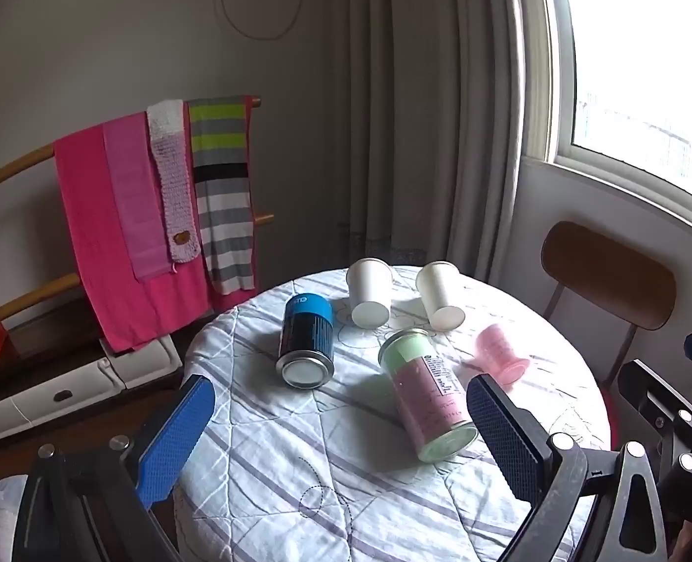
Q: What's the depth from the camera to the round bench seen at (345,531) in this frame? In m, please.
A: Maybe 0.182 m.
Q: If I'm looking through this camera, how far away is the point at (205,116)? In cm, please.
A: 81.2 cm.
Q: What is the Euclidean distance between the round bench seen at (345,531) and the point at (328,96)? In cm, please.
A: Approximately 157.5 cm.
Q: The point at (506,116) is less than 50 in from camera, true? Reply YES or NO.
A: YES.
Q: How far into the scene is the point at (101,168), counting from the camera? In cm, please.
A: Around 66.4 cm.
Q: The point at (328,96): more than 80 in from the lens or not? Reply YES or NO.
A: NO.
